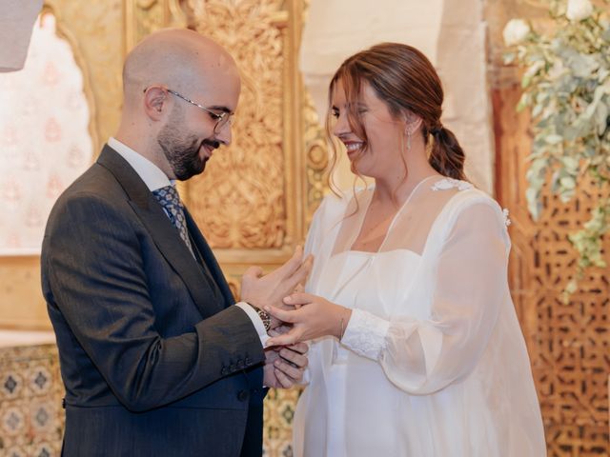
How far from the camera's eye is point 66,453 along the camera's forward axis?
2.20 metres

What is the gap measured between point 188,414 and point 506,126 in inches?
111

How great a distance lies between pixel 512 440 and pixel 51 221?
4.65 ft

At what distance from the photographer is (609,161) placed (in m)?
2.96

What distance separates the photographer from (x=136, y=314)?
196 centimetres

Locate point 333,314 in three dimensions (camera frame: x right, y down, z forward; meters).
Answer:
(0.08, 0.23, 2.45)

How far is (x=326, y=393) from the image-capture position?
105 inches

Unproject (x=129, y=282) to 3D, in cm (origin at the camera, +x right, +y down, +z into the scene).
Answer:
(-39, 12, 200)

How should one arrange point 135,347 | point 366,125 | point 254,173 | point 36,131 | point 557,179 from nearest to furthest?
point 135,347 → point 366,125 → point 557,179 → point 254,173 → point 36,131

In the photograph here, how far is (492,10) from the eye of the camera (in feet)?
14.6

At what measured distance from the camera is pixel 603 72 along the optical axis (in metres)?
2.89

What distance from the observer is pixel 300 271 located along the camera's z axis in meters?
2.30

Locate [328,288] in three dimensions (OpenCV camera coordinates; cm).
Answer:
(7, 18, 273)

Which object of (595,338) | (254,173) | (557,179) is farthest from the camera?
(254,173)

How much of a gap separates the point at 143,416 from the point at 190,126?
722mm

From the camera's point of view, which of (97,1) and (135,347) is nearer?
(135,347)

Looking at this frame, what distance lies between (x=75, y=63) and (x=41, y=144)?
3.01 feet

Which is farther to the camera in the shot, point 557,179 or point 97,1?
point 97,1

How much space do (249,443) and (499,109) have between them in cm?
270

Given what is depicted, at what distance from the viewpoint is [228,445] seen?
7.21 feet

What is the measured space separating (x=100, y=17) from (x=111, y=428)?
13.3 ft

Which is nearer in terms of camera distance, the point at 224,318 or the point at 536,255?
the point at 224,318

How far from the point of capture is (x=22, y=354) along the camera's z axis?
4.62 m
